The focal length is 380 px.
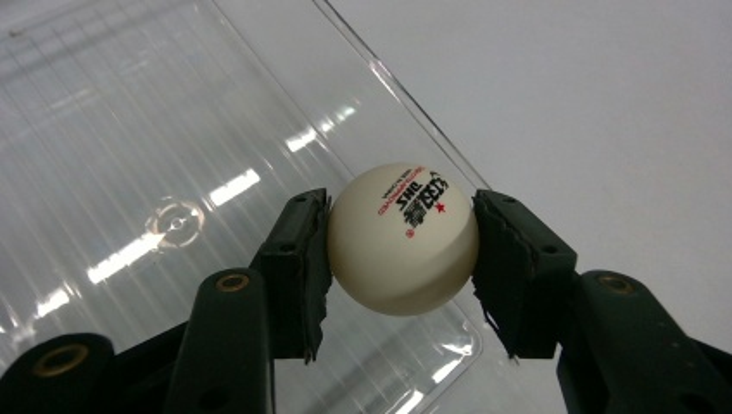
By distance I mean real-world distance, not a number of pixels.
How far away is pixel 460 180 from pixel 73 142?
0.181 metres

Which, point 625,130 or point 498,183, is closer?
point 498,183

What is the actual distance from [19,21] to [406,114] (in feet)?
0.621

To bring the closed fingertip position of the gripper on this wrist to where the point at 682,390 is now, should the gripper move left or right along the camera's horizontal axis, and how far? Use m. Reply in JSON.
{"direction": "right", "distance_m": 0.030}

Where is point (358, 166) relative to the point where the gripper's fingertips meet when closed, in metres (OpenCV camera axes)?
(-0.014, -0.028, 0.071)

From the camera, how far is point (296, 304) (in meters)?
0.075

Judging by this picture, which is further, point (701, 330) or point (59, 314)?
point (701, 330)

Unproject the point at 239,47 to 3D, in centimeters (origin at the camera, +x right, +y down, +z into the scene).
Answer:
(-6.5, -8.2, 19.0)

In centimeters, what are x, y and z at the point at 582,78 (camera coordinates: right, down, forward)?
(12.8, -7.7, 22.1)

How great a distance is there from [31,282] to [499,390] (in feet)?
0.666

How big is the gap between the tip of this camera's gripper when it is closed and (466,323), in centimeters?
8.4

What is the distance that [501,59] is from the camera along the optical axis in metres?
0.215

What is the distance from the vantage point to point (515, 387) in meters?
0.170

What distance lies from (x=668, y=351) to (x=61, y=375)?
85mm

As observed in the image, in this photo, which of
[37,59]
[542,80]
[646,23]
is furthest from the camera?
[646,23]

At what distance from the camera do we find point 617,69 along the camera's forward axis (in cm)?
22.6

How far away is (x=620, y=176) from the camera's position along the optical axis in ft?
0.680

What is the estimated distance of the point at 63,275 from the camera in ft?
0.500

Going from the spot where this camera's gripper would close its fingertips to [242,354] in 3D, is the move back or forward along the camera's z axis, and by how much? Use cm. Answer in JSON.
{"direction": "back", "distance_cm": 6.0}

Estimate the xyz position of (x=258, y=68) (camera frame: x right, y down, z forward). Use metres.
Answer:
(-0.055, -0.071, 0.189)

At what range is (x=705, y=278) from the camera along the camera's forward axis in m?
0.200

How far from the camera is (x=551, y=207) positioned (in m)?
0.195

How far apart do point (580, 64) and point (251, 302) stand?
0.787ft

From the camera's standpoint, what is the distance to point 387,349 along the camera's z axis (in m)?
0.164

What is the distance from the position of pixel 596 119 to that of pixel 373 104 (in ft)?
0.428

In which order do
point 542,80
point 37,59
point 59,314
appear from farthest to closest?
point 542,80 > point 37,59 > point 59,314

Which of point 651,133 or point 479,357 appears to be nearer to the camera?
point 479,357
